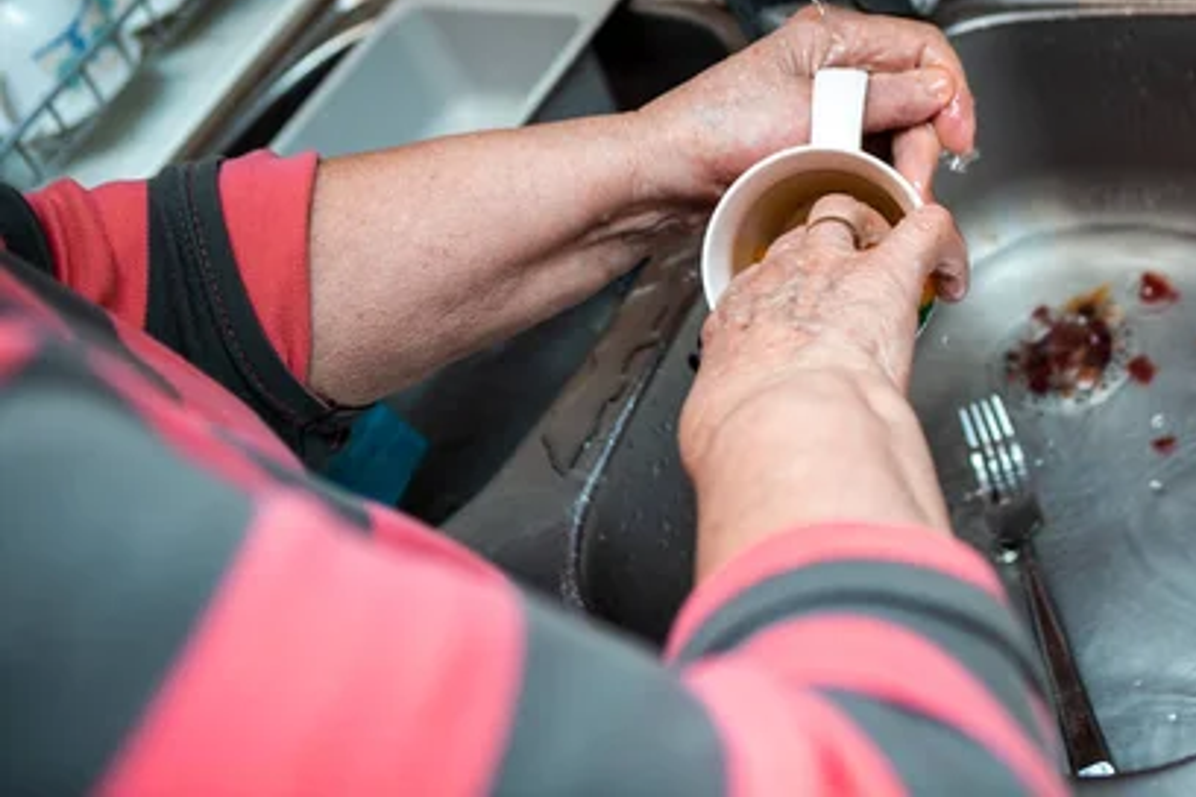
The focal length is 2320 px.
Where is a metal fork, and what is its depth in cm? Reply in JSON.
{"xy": [1018, 552], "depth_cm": 100.4}
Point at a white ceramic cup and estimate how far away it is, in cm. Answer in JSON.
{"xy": [804, 183], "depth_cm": 87.9}
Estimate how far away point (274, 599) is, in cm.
60.2
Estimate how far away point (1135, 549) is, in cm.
99.5
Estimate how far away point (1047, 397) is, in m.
1.07
